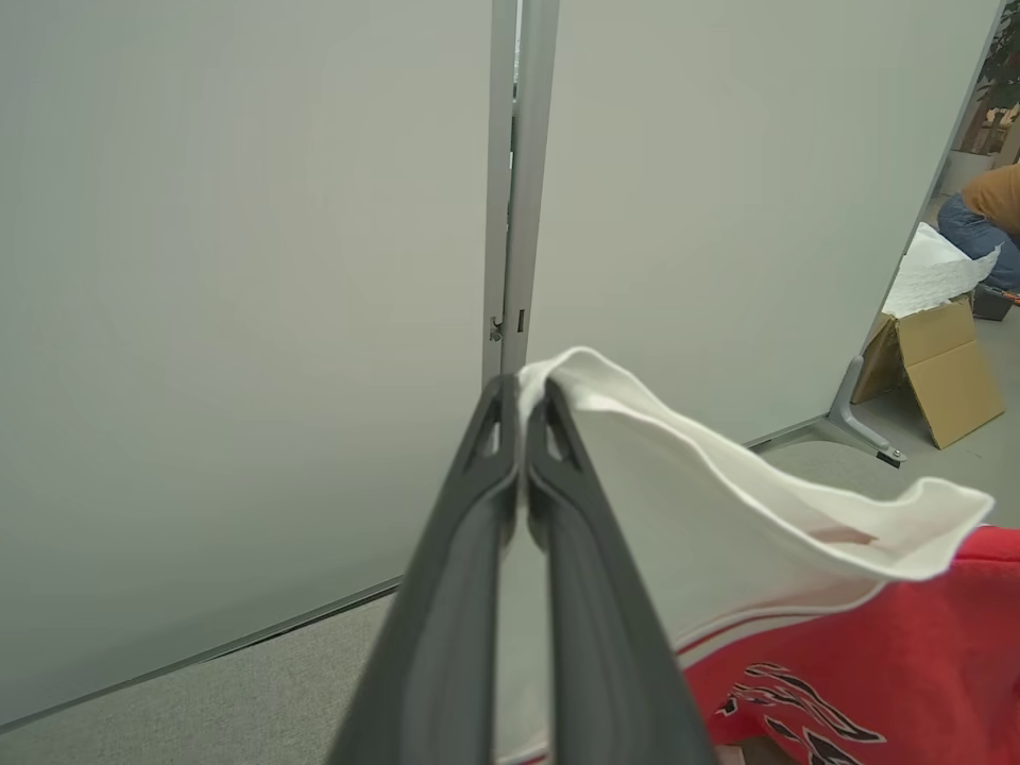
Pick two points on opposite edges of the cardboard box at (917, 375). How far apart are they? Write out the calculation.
Physical size ≈ 28.7 cm
Edge pixels: (898, 320), (943, 447)
Size in the image = √((943 − 898)² + (447 − 320)²) = 135 px
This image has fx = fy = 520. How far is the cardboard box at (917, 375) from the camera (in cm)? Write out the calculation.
Distance from the camera = focal length × physical size ÷ size in the image = 520 × 28.7 ÷ 135 = 110.5 cm
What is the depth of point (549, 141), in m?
0.501
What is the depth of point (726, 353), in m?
0.794
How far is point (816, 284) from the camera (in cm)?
82.4
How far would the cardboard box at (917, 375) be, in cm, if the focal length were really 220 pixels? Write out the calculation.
Distance from the camera = focal length × physical size ÷ size in the image = 220 × 28.7 ÷ 135 = 46.8 cm
